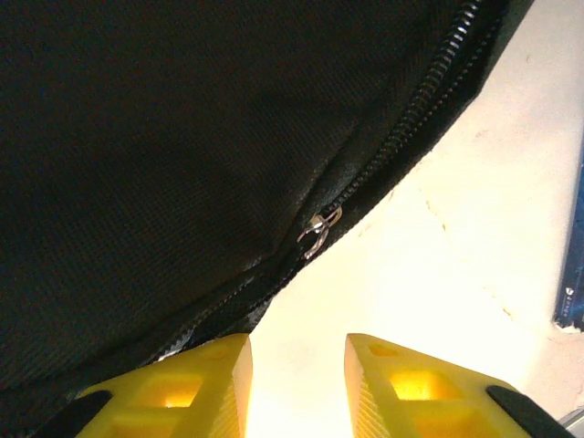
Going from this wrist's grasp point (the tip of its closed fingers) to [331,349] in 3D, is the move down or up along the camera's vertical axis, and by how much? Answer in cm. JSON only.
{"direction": "down", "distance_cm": 3.1}

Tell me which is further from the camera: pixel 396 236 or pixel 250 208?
pixel 396 236

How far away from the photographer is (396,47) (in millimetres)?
90

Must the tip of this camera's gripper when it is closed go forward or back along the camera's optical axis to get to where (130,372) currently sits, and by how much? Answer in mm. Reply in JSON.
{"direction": "back", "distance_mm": 22}

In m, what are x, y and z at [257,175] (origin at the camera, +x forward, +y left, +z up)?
(0.086, 0.008, 0.010)

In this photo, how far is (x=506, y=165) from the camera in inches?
6.64

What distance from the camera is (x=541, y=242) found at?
190 mm

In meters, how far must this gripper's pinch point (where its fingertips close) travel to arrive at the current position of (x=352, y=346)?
0.018

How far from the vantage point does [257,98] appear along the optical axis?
0.093 metres

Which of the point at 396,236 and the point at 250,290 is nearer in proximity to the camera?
the point at 250,290

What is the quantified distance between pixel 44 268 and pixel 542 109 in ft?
0.647

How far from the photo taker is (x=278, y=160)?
0.087 metres

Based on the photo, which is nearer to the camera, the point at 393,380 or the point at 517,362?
the point at 393,380

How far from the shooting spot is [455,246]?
0.178 meters

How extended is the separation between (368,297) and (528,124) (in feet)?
0.359

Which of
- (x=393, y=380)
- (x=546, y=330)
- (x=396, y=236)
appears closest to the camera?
(x=393, y=380)

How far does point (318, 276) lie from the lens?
0.165 metres

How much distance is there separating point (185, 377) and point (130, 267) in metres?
0.025

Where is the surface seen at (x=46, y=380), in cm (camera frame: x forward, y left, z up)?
(6.9, 4.7, -3.1)

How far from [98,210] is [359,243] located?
0.115 meters

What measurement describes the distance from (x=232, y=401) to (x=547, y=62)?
0.599 ft

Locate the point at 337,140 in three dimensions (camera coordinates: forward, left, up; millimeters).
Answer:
(87, -11, 19)

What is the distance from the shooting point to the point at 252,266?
8.2 cm

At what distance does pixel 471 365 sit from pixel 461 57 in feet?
0.609

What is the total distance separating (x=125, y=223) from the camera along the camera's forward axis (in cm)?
7.4

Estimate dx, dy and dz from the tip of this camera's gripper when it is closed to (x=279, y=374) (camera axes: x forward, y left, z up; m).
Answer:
(0.085, 0.008, -0.043)

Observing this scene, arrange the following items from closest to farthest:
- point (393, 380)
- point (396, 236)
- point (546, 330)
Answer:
point (393, 380), point (396, 236), point (546, 330)
